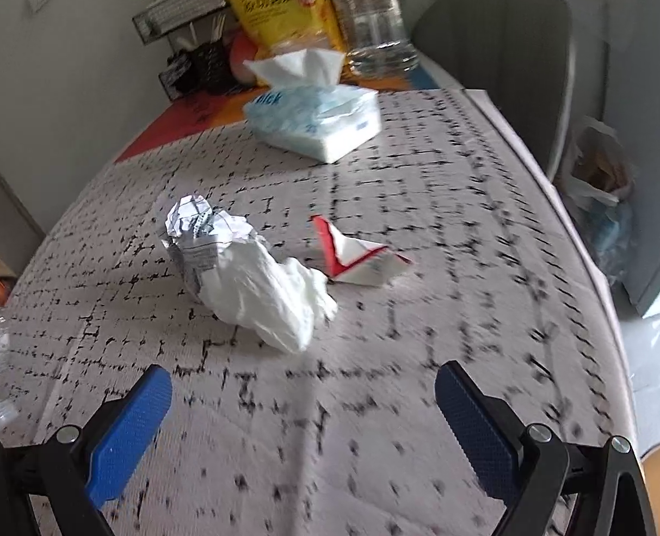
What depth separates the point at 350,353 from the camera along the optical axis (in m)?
0.189

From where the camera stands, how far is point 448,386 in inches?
3.98

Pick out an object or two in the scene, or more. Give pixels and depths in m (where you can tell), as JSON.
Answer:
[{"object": "grey chair", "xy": [498, 53], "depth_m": 0.603}, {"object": "clear jar", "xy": [372, 24]}, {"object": "folded red-and-white wrapper", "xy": [356, 257], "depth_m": 0.228}, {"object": "tissue pack", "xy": [313, 110], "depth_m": 0.310}, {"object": "wire rack", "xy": [182, 10]}]

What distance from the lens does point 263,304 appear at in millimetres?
177

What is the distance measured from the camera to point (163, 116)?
67.9cm

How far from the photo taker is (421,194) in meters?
0.271

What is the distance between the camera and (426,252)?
22.8 cm

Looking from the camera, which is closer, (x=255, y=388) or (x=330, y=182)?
(x=255, y=388)

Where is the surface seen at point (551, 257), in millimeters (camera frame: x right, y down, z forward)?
(159, -7, 201)

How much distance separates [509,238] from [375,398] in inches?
5.93

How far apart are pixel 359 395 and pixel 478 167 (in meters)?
0.233

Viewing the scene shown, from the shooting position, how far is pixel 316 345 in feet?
0.642

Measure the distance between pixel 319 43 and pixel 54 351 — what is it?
52.8 centimetres

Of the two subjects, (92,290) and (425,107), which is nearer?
(92,290)

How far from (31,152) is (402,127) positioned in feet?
4.979

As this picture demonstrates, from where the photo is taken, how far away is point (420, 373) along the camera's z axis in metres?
0.171

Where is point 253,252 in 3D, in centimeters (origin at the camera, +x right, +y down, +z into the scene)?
(-4.1, -0.8, 17.5)

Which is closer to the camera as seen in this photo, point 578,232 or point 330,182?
point 330,182
